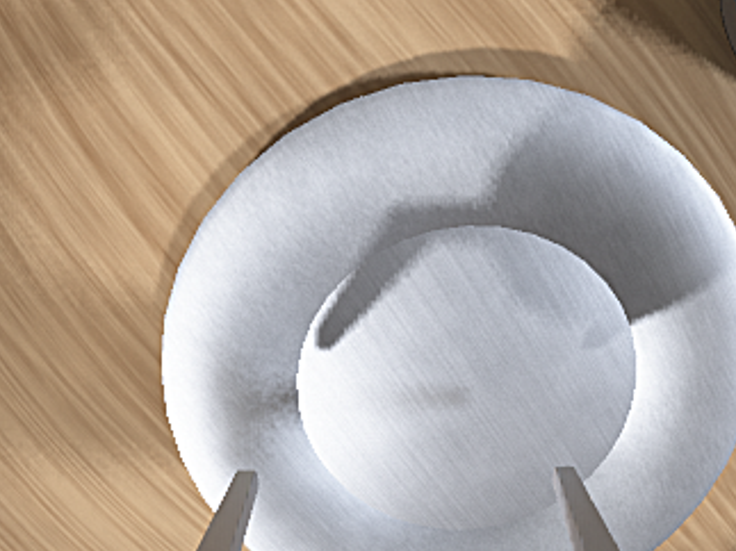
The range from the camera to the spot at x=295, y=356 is 17 cm.
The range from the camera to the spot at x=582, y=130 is 14 cm.
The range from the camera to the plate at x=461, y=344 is 17 cm.
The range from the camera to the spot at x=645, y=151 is 14 cm.
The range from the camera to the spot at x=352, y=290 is 16 cm.
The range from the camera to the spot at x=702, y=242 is 14 cm.
